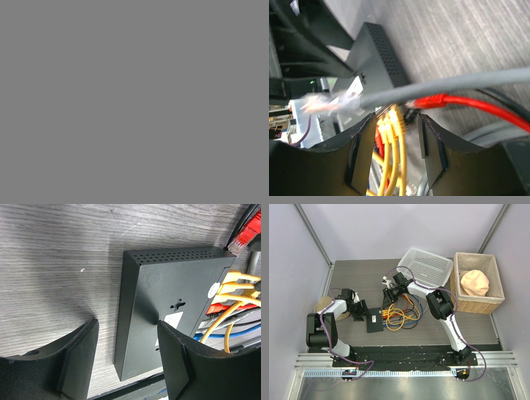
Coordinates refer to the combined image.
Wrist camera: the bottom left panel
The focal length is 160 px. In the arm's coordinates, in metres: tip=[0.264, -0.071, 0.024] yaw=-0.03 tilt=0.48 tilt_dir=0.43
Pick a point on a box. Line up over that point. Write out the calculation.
Box: pixel (175, 298)
Spot straight below the gripper: (127, 322)
Error right in the image ≈ 0.041 m
Error up in the image ≈ 0.024 m
Image right, in the arm's axes = (cos(yaw), sin(yaw)) = (cos(-0.03), sin(-0.03)) = (1.000, -0.030)
Image up, in the arm's axes = (-sin(yaw), cos(yaw)) = (0.030, 1.000)
Move = error right · image right + error up · image up = 0.041 · (1.000, -0.030) + 0.024 · (0.030, 1.000) = (0.042, 0.023) m
New position = tip + move = (0.264, -0.071) + (0.042, 0.023) = (0.306, -0.048) m
Distance to move = √(0.042² + 0.023²) = 0.048 m
Lined up already (within 0.02 m)? 0.048 ≥ 0.02, so no
